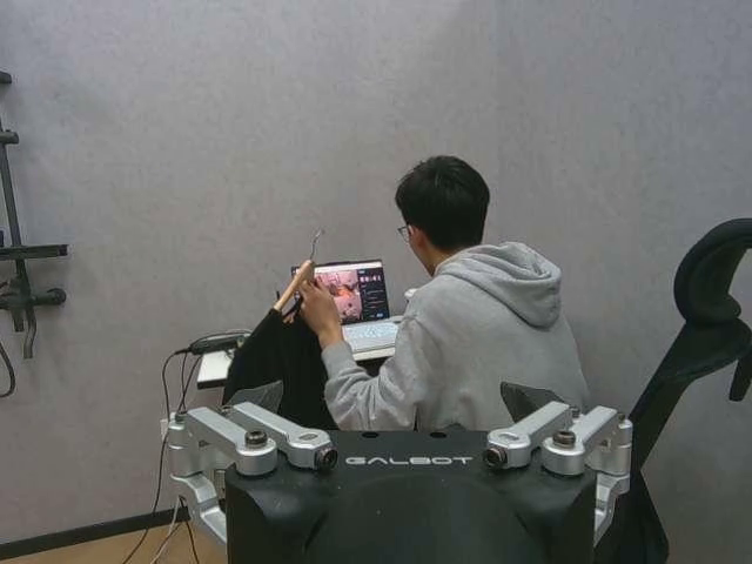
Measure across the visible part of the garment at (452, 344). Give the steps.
Actual span: about 49.1 cm
Edges: (328, 374), (564, 319)
Span in pixels = sqrt((564 - 328)^2 + (374 - 319)^2) = 242 px
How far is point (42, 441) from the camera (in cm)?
163.7
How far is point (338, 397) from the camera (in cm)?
89.7
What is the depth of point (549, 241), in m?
1.68
